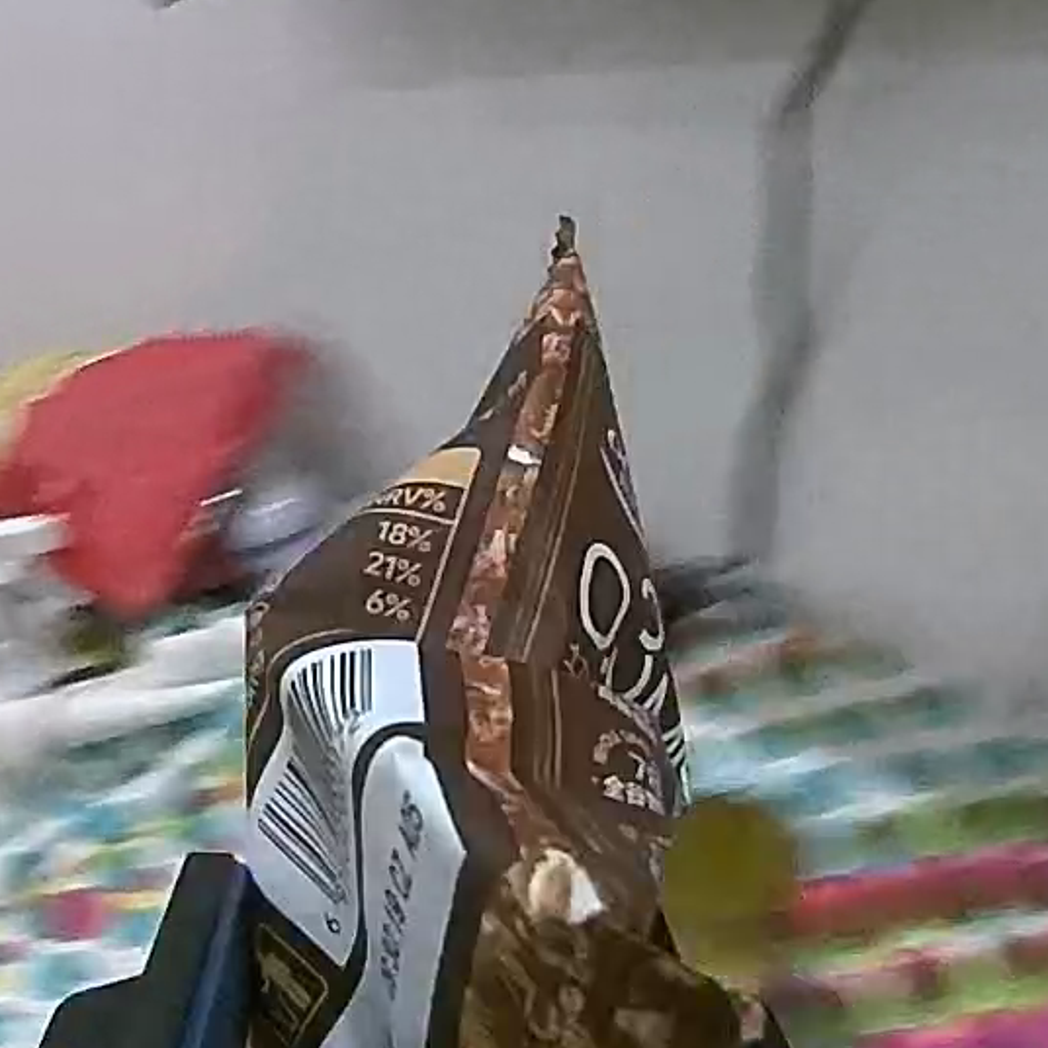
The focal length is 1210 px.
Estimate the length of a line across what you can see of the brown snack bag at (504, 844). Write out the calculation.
Actual size ≈ 3.8 cm
Edge pixels: (260, 895), (678, 808)
Size in the image = √((678 - 260)² + (895 - 808)²) = 427 px
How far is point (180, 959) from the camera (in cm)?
9.8
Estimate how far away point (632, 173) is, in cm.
45.7
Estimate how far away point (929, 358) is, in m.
0.394
